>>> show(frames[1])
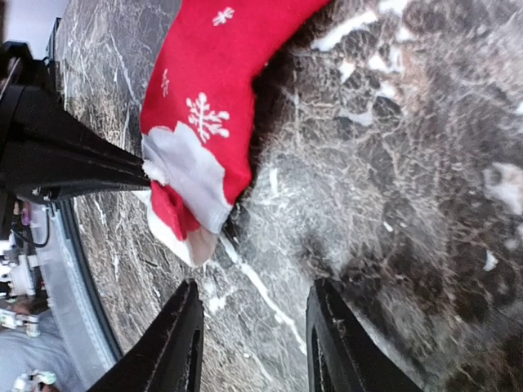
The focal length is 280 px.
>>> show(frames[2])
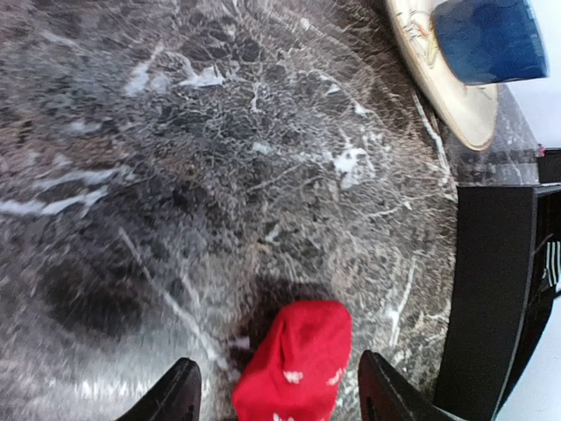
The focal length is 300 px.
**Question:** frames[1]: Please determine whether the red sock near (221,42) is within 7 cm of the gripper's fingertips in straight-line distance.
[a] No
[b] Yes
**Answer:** [a]

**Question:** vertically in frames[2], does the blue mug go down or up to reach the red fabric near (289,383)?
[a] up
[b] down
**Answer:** [b]

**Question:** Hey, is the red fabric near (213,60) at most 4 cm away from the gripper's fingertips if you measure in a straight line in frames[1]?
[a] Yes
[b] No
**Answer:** [b]

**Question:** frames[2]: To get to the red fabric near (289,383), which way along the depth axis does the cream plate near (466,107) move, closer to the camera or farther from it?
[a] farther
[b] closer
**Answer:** [b]

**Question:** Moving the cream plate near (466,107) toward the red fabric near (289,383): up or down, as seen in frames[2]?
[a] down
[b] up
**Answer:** [a]

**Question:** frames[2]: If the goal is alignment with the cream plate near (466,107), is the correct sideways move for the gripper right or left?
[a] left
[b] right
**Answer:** [b]

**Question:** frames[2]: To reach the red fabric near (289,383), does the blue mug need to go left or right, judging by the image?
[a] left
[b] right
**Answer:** [a]

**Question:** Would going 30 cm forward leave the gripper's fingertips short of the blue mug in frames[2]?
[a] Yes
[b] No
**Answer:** [b]

